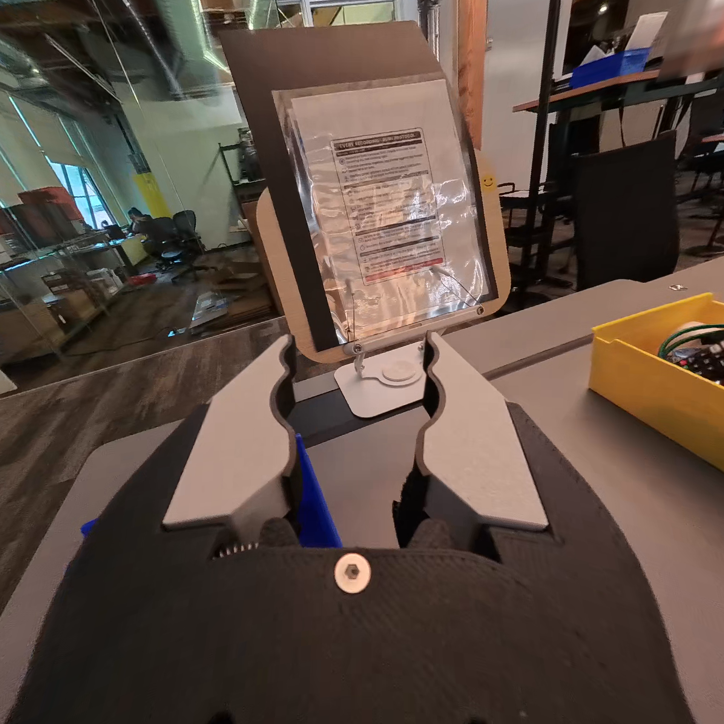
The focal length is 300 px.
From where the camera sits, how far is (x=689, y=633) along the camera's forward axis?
23.6 centimetres

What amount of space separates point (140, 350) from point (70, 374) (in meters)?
0.54

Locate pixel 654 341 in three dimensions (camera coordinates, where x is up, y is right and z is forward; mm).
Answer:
(31, 444, 462)

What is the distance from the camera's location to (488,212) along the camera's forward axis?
44.0 centimetres

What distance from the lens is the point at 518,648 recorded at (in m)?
0.04

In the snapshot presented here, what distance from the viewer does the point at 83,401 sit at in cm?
214.8

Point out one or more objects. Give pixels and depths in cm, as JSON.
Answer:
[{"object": "sign stand", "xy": [384, 212], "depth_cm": 40.0}, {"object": "grey table", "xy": [649, 513], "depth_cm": 31.1}]

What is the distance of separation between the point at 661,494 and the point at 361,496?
0.33m

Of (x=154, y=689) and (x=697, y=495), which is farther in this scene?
(x=697, y=495)

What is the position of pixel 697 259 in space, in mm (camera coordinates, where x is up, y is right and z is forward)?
(799, 2629, 2378)

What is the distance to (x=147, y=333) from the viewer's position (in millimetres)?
3103

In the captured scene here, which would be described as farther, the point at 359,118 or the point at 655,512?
the point at 359,118

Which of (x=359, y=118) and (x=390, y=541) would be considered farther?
(x=359, y=118)

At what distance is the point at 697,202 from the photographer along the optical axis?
11.842ft

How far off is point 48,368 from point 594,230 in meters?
4.00

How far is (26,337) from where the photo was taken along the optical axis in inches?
101.94

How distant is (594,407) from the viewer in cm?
43.7

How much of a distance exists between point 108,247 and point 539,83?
6559 millimetres
